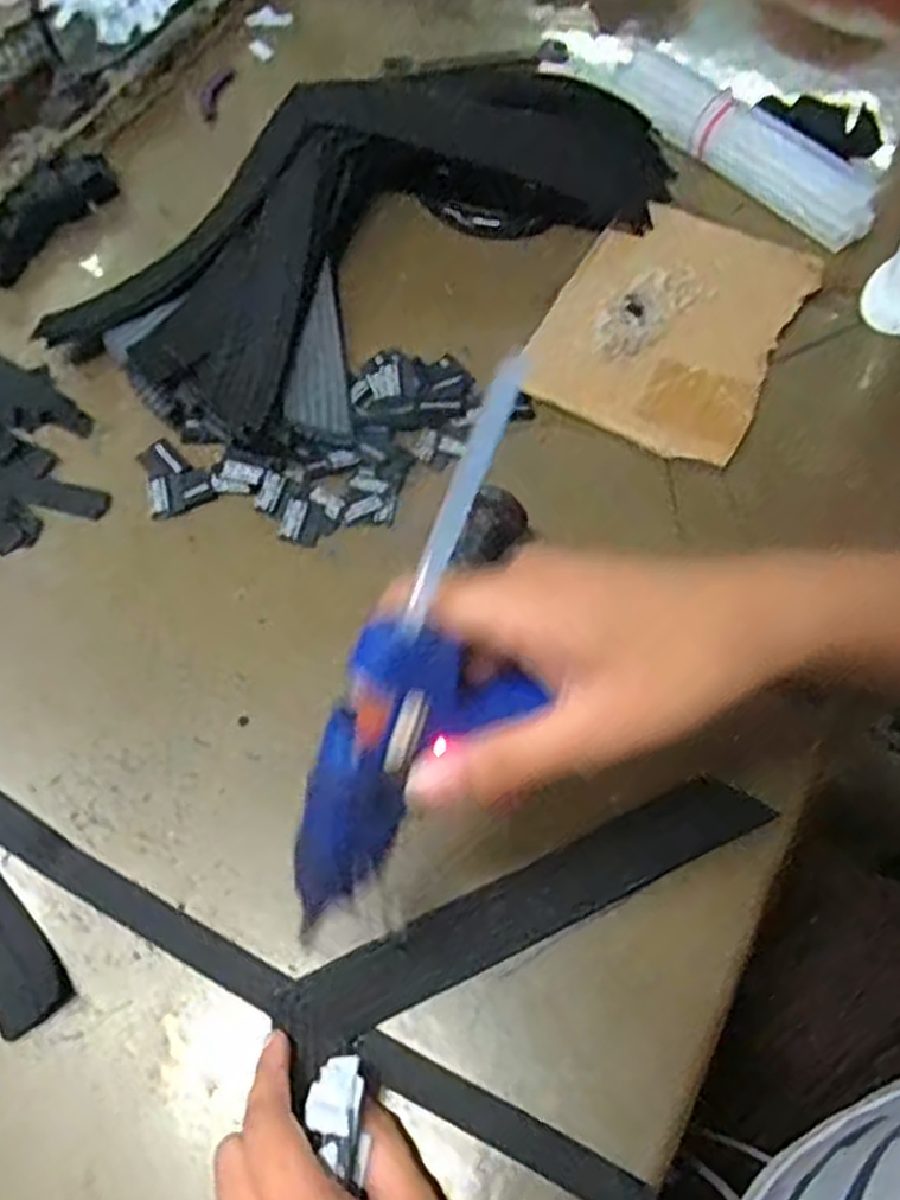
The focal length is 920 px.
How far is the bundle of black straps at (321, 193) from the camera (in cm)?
51.1
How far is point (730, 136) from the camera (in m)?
0.54
